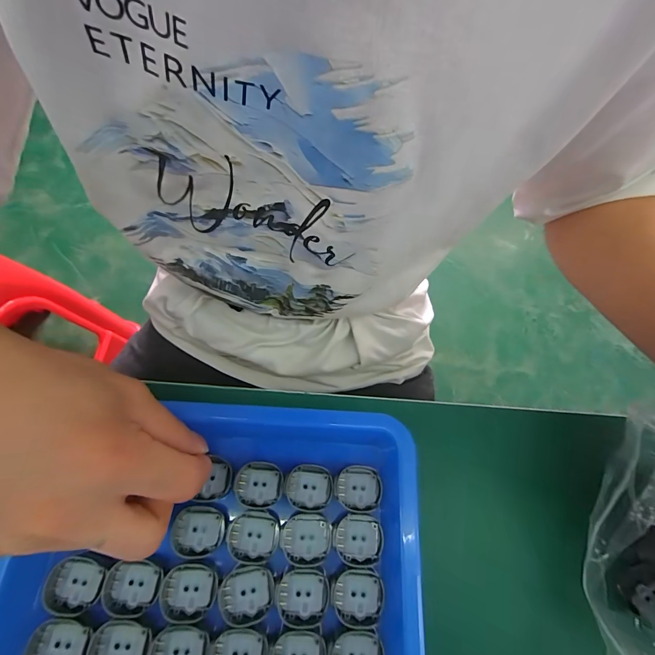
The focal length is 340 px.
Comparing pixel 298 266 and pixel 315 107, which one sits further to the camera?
pixel 298 266

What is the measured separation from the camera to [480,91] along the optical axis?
15.8 cm

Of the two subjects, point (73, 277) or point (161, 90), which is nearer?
point (161, 90)

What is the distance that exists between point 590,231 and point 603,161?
3.28 inches

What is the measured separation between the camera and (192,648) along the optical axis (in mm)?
175

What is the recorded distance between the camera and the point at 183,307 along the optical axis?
361 millimetres

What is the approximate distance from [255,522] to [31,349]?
144 millimetres

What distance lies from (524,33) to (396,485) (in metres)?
0.222

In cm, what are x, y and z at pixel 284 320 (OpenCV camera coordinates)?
(-4.3, -0.7, 34.5)

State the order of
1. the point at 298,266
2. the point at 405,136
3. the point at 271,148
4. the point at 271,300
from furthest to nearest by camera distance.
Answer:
1. the point at 271,300
2. the point at 298,266
3. the point at 271,148
4. the point at 405,136

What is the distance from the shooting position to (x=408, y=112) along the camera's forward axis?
16.2 cm

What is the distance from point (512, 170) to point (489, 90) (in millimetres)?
64

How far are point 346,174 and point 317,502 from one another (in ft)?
0.629

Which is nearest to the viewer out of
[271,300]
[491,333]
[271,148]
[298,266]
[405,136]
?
[405,136]

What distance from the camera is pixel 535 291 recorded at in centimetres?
106.1

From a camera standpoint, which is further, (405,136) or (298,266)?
(298,266)

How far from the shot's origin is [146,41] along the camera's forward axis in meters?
0.153

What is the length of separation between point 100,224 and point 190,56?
1203mm

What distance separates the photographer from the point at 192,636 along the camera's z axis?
0.580 ft

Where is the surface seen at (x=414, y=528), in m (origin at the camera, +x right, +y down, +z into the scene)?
(0.047, 0.110, 0.188)

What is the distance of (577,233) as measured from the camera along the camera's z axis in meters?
0.293

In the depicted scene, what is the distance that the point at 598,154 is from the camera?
21.4 centimetres

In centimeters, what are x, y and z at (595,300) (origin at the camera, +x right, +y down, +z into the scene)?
(20.4, -2.1, 26.1)
